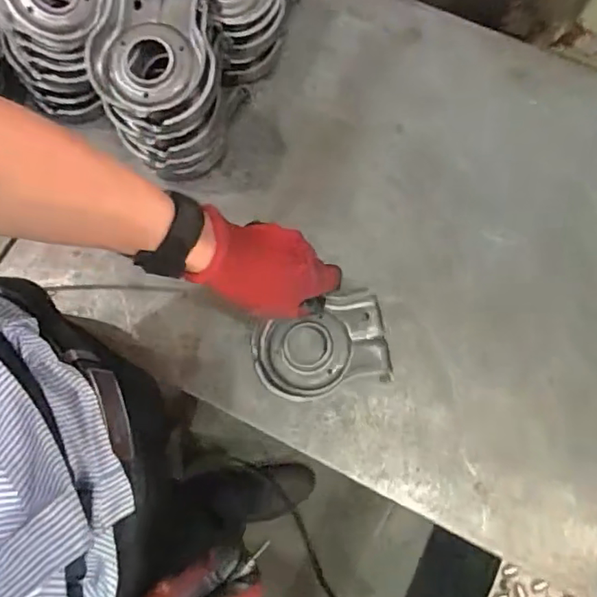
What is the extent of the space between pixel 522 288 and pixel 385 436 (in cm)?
20.3

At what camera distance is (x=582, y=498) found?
49.0cm

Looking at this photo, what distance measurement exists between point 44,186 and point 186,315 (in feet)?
0.77

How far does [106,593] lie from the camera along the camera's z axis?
13.51 inches

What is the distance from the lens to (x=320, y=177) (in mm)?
575

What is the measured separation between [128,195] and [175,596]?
0.29 m

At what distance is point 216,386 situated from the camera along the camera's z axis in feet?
1.72

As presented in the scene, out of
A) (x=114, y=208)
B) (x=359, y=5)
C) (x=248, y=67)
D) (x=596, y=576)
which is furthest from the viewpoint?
(x=359, y=5)

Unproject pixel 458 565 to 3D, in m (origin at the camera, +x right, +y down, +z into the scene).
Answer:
(0.323, 0.538, 1.106)

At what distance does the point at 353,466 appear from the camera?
0.50 metres

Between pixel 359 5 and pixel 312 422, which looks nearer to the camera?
pixel 312 422

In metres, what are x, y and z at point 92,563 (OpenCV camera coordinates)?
(-0.129, 0.166, 0.344)

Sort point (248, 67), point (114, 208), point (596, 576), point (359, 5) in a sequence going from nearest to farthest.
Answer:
point (114, 208) < point (596, 576) < point (248, 67) < point (359, 5)

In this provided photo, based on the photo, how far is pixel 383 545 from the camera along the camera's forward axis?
3.811ft

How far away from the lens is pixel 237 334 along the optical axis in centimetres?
53.5

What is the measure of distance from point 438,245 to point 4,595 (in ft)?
1.46

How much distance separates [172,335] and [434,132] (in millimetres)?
347

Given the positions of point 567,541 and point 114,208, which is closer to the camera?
point 114,208

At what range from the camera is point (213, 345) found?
1.754ft

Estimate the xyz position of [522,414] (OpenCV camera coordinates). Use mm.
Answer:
(210, 108, 514)

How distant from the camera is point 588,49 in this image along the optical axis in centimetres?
65.5

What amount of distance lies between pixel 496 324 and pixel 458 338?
1.65 inches

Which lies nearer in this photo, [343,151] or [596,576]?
[596,576]
